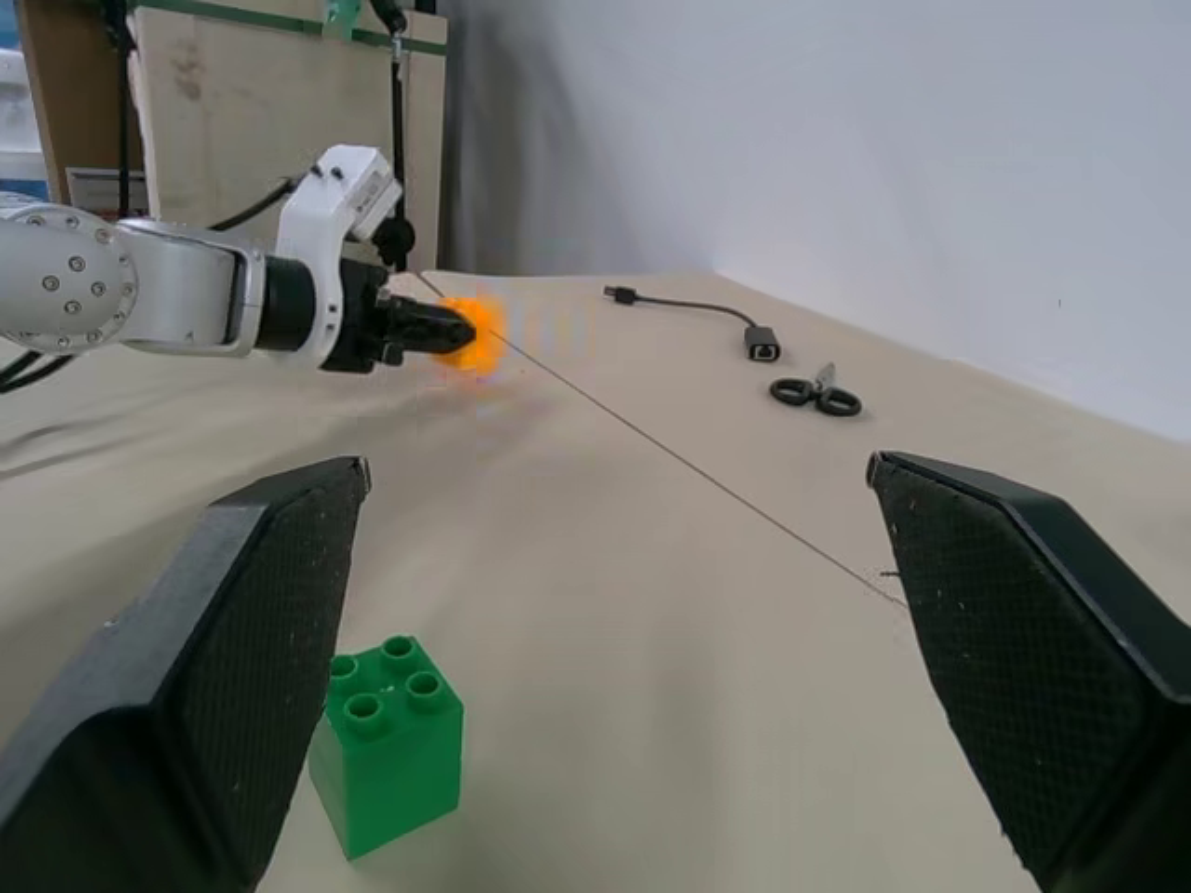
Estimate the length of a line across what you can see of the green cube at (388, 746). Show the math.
Actual size ≈ 5.1 cm
Endpoints: (348, 654), (423, 824)
Apparent size = sqrt((423 - 348)^2 + (824 - 654)^2) = 186 px
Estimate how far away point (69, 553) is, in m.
0.279
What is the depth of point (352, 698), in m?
0.179
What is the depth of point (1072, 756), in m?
0.063
